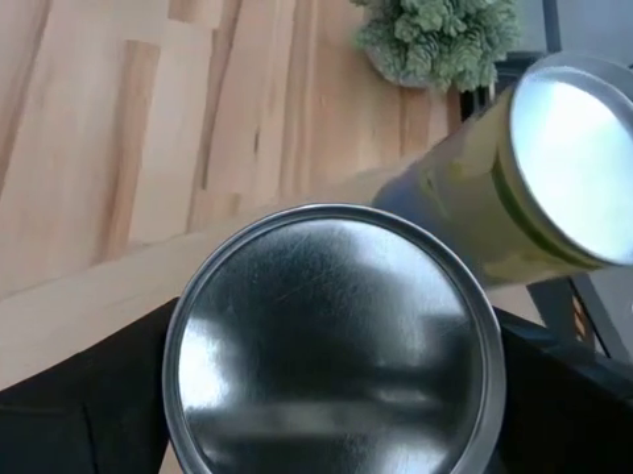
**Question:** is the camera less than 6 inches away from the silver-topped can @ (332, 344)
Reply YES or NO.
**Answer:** YES

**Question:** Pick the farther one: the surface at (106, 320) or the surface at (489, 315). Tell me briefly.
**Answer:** It would be the surface at (106, 320).

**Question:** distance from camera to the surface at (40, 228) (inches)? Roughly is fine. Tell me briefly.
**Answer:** Looks like 12 inches.

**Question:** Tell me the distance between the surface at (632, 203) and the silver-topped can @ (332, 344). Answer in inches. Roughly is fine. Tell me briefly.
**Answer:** That's roughly 4 inches.

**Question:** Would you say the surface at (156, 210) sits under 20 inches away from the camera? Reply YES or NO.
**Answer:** YES

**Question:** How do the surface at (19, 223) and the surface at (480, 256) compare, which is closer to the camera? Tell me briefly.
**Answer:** Looks like the surface at (480, 256).

